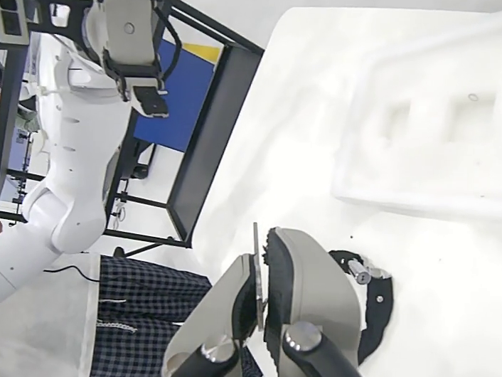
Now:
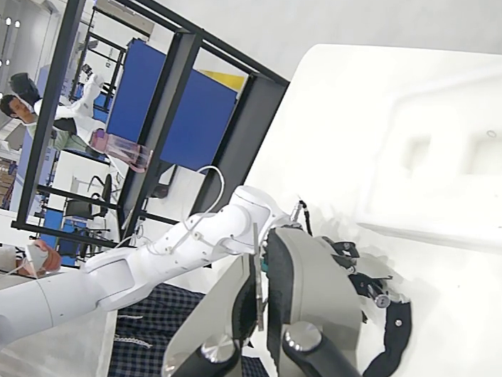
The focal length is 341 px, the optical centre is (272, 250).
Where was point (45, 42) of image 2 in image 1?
hidden
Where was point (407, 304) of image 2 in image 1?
[388, 279]
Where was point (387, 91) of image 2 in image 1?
[364, 55]
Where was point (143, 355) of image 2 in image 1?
[129, 339]
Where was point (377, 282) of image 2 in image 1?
[358, 257]
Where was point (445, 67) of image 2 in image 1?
[425, 27]
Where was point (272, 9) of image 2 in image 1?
out of view
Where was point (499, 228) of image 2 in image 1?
[481, 198]
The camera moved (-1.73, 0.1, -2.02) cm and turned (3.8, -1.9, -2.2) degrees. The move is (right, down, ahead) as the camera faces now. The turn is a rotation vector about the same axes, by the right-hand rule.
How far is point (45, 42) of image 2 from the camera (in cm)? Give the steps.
In image 1: hidden, so can't triangulate
Depth ≈ 521.1 cm
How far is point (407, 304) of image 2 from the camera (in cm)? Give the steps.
In image 1: (388, 279)
Lens distortion: small
Without the rotation = (388, 279) rotated by (-3.8, 1.9, 2.2) degrees = (400, 307)
Disparity in x = 400 - 407 = -7 px, too small to triangulate
Depth ≈ 43.8 cm
